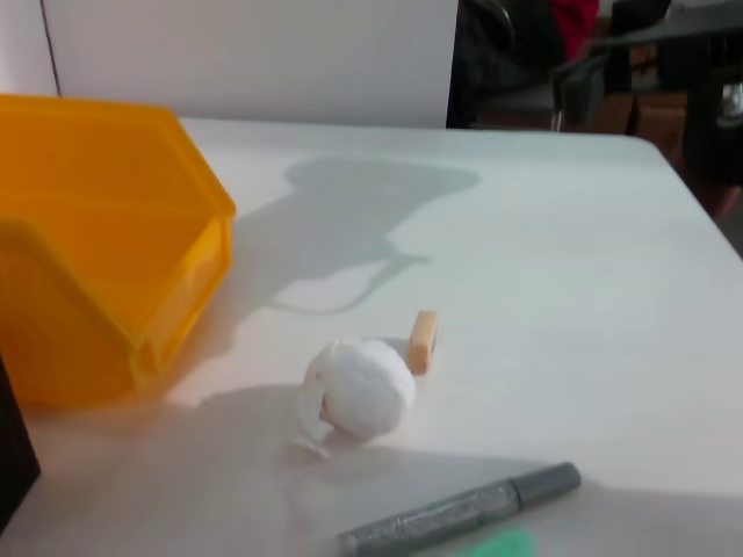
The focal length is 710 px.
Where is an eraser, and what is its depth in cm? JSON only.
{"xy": [425, 341], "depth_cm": 37.0}
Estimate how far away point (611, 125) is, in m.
2.27
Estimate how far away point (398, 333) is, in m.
0.41
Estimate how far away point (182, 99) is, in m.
0.70
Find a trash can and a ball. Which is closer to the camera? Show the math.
Trash can: at (99, 255), depth ≈ 42.4 cm
Ball: at (360, 389), depth ≈ 32.0 cm
Depths: 32.0 < 42.4
Closer to the camera: ball
